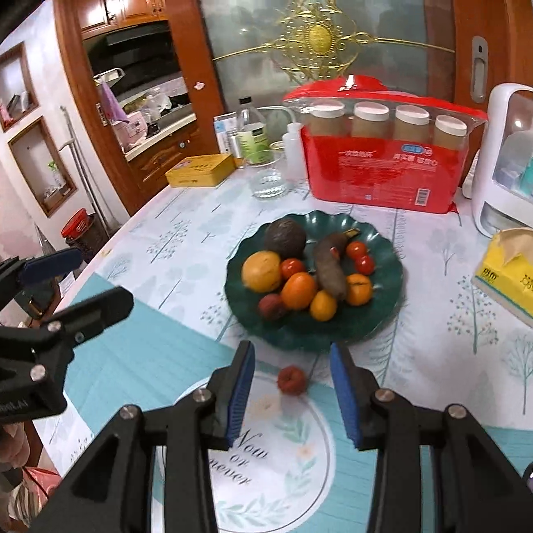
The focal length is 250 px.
To put the yellow tissue pack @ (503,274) at the image centre by turning the camera, should the camera turn right or left?
[a] right [b] left
a
To drag the orange @ (301,289) away from the yellow tissue pack, should I pull it rightward in the picture?
[a] yes [b] no
b
